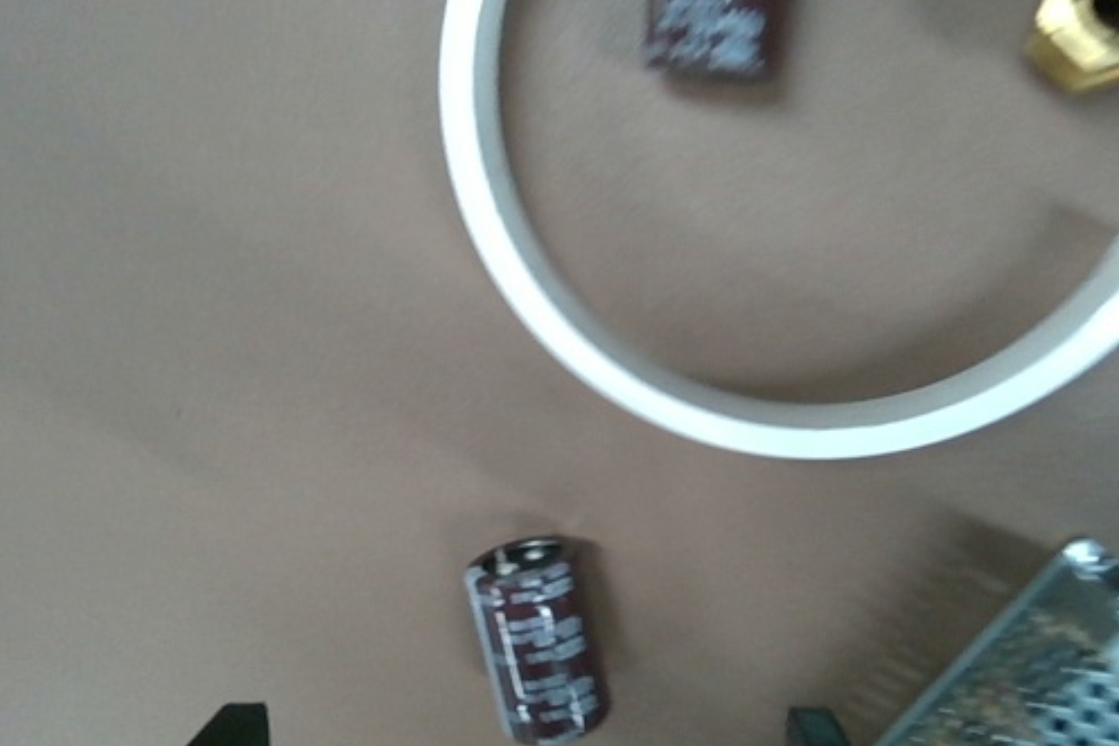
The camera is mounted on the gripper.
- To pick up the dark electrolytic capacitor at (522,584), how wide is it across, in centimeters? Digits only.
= 2.7
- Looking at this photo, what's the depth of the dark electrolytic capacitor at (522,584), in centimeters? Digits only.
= 21.6
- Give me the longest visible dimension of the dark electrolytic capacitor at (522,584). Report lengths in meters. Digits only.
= 0.051
